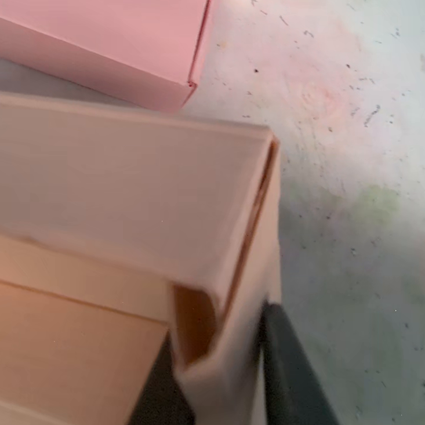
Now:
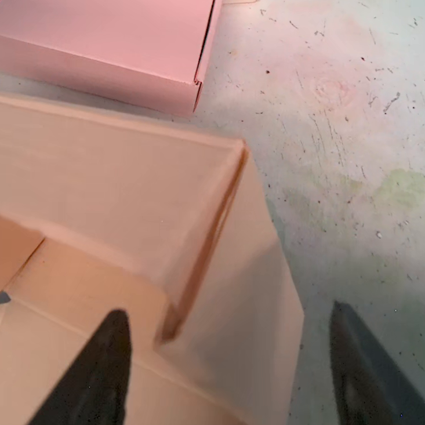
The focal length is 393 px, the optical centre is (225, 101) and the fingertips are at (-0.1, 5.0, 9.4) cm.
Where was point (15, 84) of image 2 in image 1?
out of view
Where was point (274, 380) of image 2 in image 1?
out of view
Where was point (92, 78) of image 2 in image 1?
[67, 63]
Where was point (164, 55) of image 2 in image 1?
[155, 47]
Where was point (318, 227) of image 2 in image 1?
[298, 243]
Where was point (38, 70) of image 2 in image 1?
out of view
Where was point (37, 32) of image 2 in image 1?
[1, 1]
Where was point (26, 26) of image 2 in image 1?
out of view
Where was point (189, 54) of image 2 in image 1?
[184, 49]
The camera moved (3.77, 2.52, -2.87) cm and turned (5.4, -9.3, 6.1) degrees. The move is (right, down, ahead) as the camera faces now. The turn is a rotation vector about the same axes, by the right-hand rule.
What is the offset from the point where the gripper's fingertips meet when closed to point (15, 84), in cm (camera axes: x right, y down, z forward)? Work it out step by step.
Same point in image 1: out of view, so can't triangulate
Depth by eye: about 28.8 cm
Right of the camera = (x - centre x) * depth / focal length = (15 - 225) * 28.8 / 393 = -15.4 cm
Down from the camera = (y - centre y) * depth / focal length = (84 - 101) * 28.8 / 393 = -1.2 cm
From the fingertips = (right, down, depth) - fingertips = (-15.4, -1.2, 28.8) - (-0.1, 5.0, 9.4) = (-15.3, -6.2, 19.4) cm
Is that point where the fingertips would close? no
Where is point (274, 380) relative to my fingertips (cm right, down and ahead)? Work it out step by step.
Same point in image 1: out of view, so can't triangulate
Depth by eye: about 13.1 cm
Right of the camera: about 1.6 cm
Down from the camera: about 8.7 cm
From the fingertips = (right, down, depth) - fingertips = (1.6, 8.7, 13.1) - (-0.1, 5.0, 9.4) = (1.7, 3.7, 3.7) cm
Is that point where the fingertips would close? no
